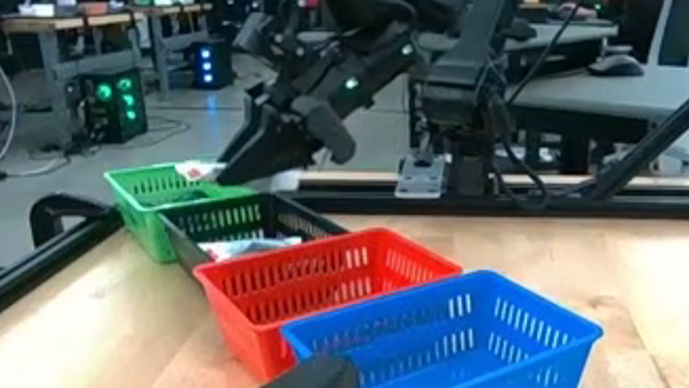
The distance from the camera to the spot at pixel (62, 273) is 0.626 meters.
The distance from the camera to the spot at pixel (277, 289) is 0.502 meters.
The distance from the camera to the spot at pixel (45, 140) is 4.396 meters.
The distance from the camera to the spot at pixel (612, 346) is 0.446 meters.
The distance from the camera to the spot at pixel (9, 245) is 3.065 meters.
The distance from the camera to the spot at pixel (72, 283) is 0.605 meters.
